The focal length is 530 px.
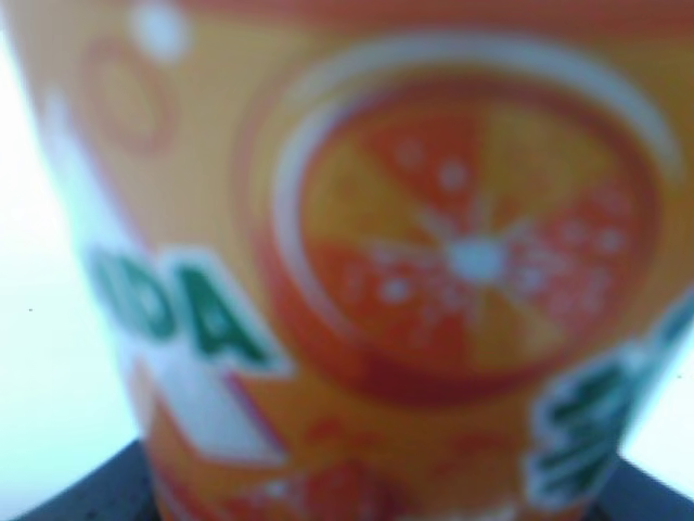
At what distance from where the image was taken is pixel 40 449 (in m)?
0.175

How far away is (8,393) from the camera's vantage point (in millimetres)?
193

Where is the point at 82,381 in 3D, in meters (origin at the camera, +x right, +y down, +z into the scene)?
(-0.097, 0.051, 0.198)

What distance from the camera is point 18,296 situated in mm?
231

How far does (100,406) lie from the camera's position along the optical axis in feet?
0.625

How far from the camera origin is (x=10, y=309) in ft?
0.737

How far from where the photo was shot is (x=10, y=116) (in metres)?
0.350

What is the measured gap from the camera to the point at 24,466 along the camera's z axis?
0.560 feet

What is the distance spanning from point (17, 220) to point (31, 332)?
0.263ft

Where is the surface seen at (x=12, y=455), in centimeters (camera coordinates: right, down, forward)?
(-10.8, 6.9, 17.3)

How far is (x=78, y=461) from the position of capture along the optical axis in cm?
17.4

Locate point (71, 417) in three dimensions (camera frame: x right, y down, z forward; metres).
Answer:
(-0.095, 0.060, 0.186)

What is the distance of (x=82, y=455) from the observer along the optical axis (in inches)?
6.91
